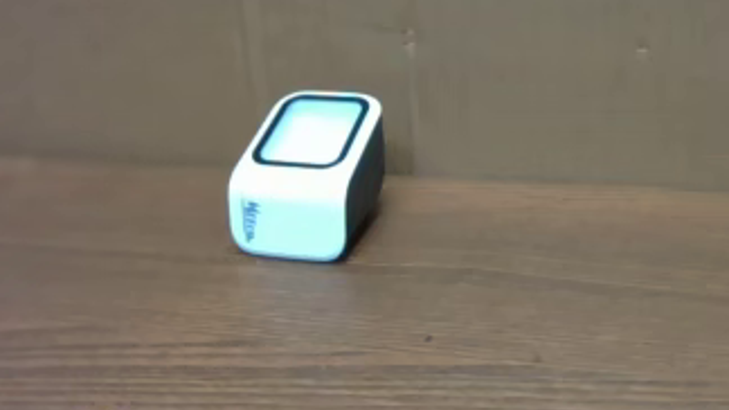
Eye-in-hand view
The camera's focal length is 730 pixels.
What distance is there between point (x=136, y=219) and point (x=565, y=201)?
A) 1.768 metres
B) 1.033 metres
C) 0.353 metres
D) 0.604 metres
C
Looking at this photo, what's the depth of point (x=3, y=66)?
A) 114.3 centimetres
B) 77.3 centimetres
B
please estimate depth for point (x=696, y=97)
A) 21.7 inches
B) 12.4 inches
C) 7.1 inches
A
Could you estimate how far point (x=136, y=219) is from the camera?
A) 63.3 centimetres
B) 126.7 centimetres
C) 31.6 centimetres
A
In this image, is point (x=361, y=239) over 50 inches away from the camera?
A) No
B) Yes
A
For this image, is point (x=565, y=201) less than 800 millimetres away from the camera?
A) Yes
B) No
A
